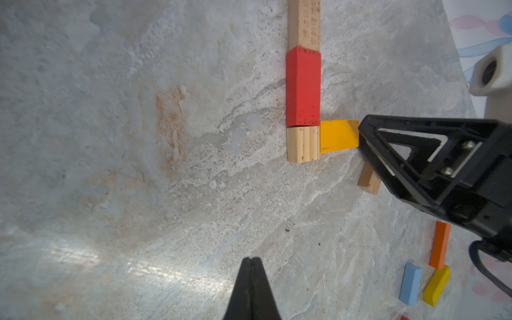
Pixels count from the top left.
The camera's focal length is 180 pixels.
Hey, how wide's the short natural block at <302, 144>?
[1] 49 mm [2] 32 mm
[2] 32 mm
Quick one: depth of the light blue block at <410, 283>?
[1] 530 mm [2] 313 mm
[2] 313 mm
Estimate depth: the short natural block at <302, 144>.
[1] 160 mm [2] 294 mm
[1] 160 mm
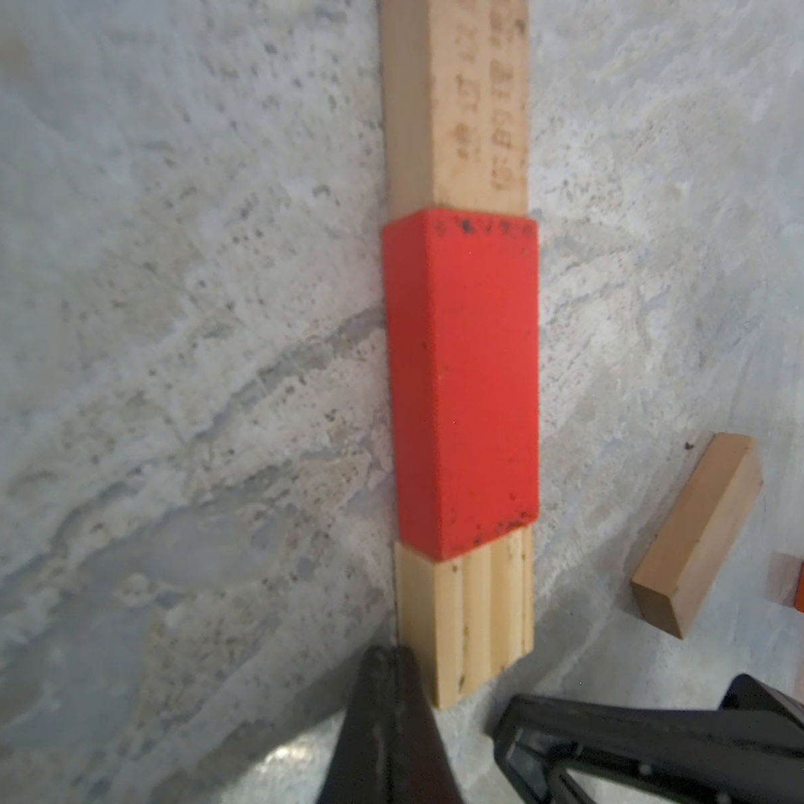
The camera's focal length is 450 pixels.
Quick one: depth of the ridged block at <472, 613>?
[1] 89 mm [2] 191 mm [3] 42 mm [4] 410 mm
[1] 89 mm
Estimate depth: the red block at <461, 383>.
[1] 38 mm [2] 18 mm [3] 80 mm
[3] 80 mm
